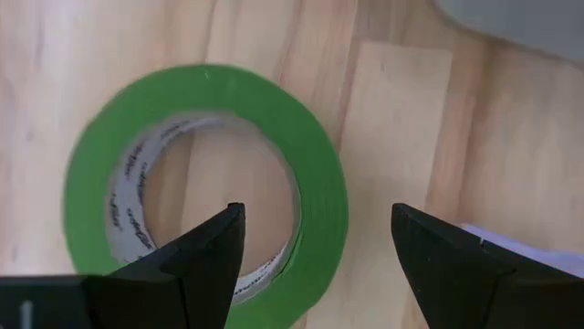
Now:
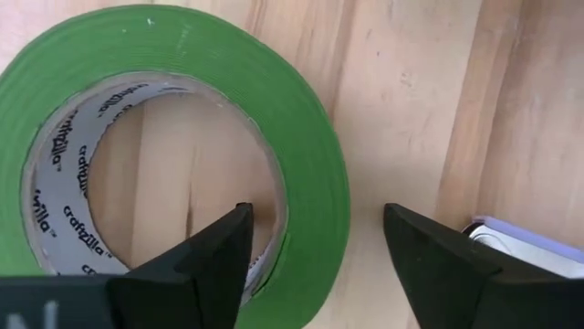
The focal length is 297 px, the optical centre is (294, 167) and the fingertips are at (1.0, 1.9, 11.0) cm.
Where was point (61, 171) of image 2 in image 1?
[129, 181]
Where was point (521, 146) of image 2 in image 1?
[491, 169]
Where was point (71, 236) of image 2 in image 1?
[131, 232]
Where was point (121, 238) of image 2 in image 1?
[168, 236]
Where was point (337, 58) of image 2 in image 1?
[343, 99]
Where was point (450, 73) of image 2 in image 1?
[431, 111]
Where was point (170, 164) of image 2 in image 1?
[211, 177]
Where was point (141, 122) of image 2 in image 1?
[191, 145]
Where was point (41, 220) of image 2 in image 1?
[114, 217]
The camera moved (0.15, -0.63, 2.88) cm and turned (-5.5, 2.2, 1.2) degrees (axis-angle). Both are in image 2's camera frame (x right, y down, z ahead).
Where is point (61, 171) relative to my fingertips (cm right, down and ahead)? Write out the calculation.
Match in image 1: (129, 181)
Lens distortion: small
Without the rotation = (129, 181) rotated by (5.5, -2.2, -1.2) degrees = (114, 156)
Parallax in x = 114 - 61 = 53 px
Pixels from centre = 114 - 294 = -180 px
Depth = (focal length * move right - pixels from centre * move ahead) / parallax = (297 * 0.15 - (-180) * 2.88) / 53 = (44.55 - (-518.4)) / 53 = 562.95 / 53 = 10.6 cm
Right of the camera = (x - centre x) * depth / focal length = (61 - 294) * 10.6 / 297 = -8.3 cm
Down from the camera = (y - centre y) * depth / focal length = (171 - 167) * 10.6 / 297 = 0.1 cm
From the fingertips = (right, down, depth) - fingertips = (-8.3, 0.1, 10.6) - (1.0, 1.9, 11.0) = (-9.3, -1.8, -0.4) cm
Would the fingertips close on that exact spot? no
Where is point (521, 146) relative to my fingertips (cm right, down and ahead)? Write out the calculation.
Match in image 1: (491, 169)
Lens distortion: small
Without the rotation = (491, 169) rotated by (5.5, -2.2, -1.2) degrees = (476, 137)
Parallax in x = 476 - 521 = -45 px
Pixels from centre = 476 - 294 = 182 px
Depth = (focal length * move right - pixels from centre * move ahead) / parallax = (297 * 0.15 - 182 * 2.88) / (-45) = (44.55 - 524.16) / (-45) = -479.61 / (-45) = 10.7 cm
Right of the camera = (x - centre x) * depth / focal length = (521 - 294) * 10.7 / 297 = 8.2 cm
Down from the camera = (y - centre y) * depth / focal length = (146 - 167) * 10.7 / 297 = -0.8 cm
From the fingertips = (right, down, depth) - fingertips = (8.2, -0.8, 10.7) - (1.0, 1.9, 11.0) = (7.2, -2.7, -0.3) cm
Would the fingertips close on that exact spot? no
